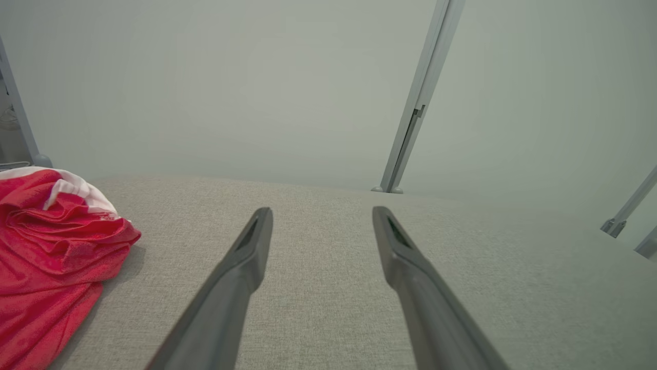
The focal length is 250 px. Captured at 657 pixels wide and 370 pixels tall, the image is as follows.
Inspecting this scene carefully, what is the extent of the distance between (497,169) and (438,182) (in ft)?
0.677

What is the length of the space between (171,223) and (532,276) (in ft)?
1.565

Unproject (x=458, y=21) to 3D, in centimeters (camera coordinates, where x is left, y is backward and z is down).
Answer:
(-32.0, -60.1, -43.2)

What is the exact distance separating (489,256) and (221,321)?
0.392 meters

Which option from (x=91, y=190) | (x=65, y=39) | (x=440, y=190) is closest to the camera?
(x=91, y=190)

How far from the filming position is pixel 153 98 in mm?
599

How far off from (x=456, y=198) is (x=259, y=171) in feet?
2.186

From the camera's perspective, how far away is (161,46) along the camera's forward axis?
548 millimetres

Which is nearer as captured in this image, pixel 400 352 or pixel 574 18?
pixel 400 352

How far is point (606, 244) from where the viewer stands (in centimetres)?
49.1

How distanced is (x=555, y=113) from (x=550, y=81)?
108 mm

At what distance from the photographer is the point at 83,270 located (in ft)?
0.633

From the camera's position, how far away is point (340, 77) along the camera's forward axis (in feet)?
2.075

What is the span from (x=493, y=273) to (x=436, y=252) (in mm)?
74

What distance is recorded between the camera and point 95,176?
2.211 ft

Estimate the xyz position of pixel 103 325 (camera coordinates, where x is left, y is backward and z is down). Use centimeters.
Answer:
(18.1, -19.2, 10.3)

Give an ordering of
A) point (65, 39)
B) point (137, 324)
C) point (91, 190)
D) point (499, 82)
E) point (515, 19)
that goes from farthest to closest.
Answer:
point (499, 82)
point (515, 19)
point (65, 39)
point (91, 190)
point (137, 324)

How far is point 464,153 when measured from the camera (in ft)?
2.581

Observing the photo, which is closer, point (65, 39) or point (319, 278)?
point (319, 278)

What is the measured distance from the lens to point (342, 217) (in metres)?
0.383

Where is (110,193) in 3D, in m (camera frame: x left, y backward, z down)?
(0.317, -0.353, -0.005)

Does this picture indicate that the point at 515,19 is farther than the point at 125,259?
Yes

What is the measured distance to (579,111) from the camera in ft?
2.446
